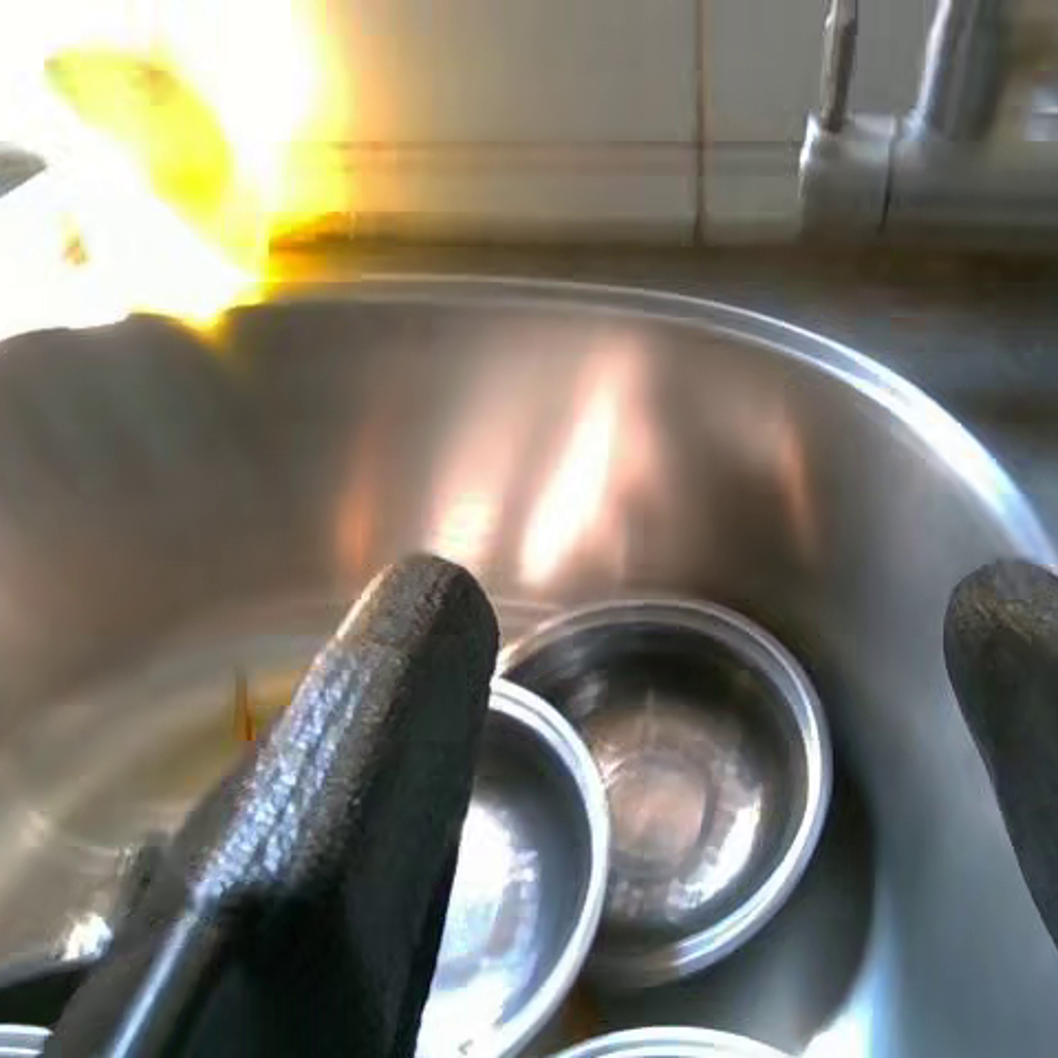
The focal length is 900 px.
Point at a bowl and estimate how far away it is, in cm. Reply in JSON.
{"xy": [699, 721], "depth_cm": 39.6}
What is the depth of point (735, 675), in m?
0.398
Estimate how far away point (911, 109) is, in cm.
24.5
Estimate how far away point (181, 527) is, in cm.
42.4
